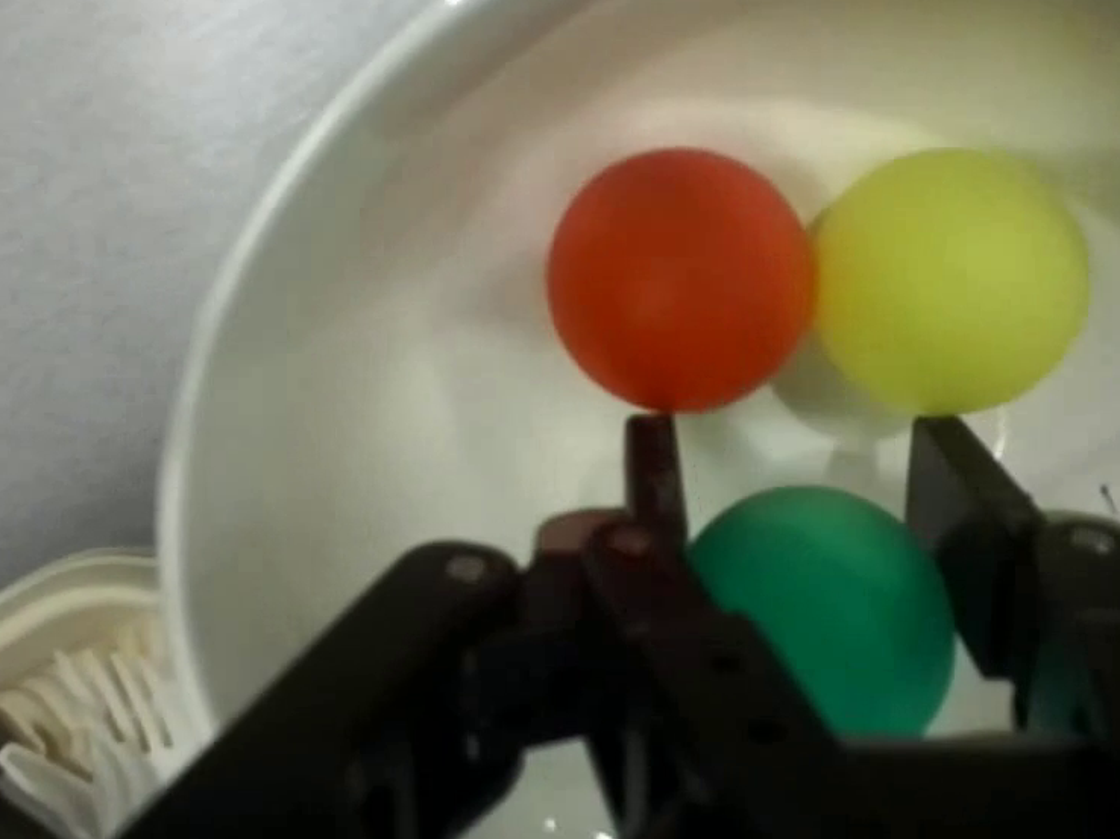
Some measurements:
[INFO] depth at the yellow ball at pixel (952,279): 16.5 cm
[INFO] depth at the green ball at pixel (836,615): 15.0 cm
[INFO] depth at the red ball at pixel (682,279): 16.3 cm
[INFO] true width of the red ball at pixel (682,279): 4.1 cm
[INFO] true distance the yellow ball at pixel (952,279) to the green ball at pixel (836,615): 5.3 cm
